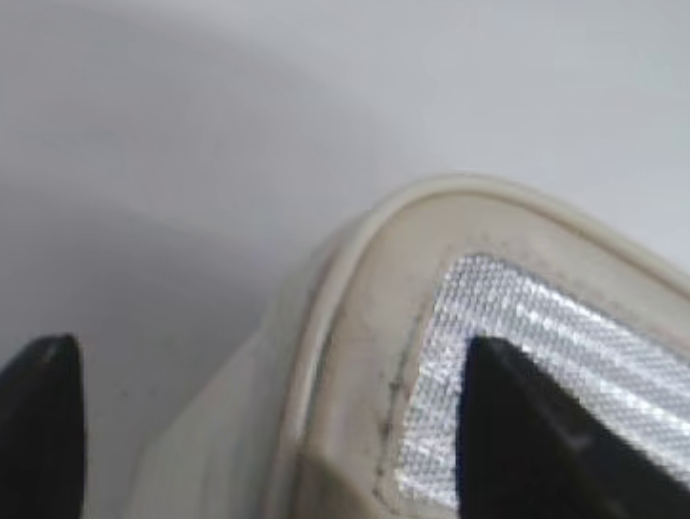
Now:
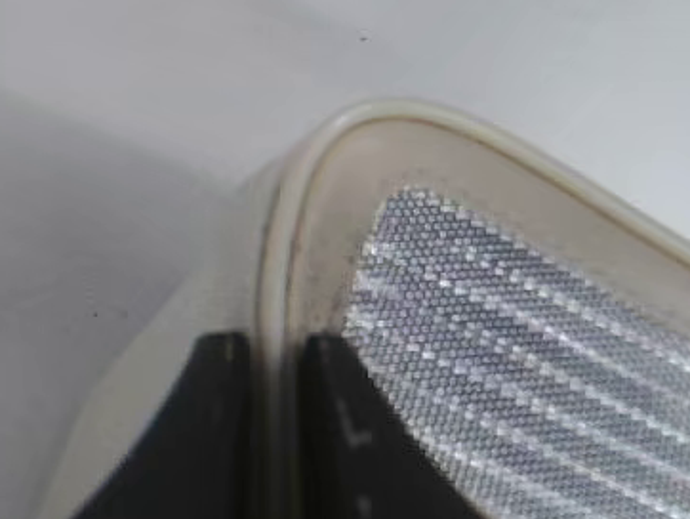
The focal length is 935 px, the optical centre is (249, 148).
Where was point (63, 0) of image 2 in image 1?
[60, 114]
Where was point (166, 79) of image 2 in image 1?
[158, 174]
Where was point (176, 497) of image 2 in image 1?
on the gripper
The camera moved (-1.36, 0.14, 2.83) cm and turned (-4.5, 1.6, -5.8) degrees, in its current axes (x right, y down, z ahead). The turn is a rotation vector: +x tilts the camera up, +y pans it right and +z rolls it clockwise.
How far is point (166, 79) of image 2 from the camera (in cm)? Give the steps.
Same point in image 1: (158, 174)
Lens distortion: small
With the camera's turn undone = (158, 174) rotated by (4.5, -1.6, 5.8) degrees = (133, 90)
Disparity in x = 133 − 166 = -33 px
Pixels from centre = 133 − 249 = -116 px
Depth = (focal length × move right − pixels from centre × move ahead) / disparity = (935 × (-1.36) − (-116) × 2.83) / (-33) = (-1271.6 − (-328.28)) / (-33) = -943.32 / (-33) = 28.6 cm
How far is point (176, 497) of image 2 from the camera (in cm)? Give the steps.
Same point in image 1: it moves with the camera, so can't triangulate
Depth by eye ≈ 8.0 cm
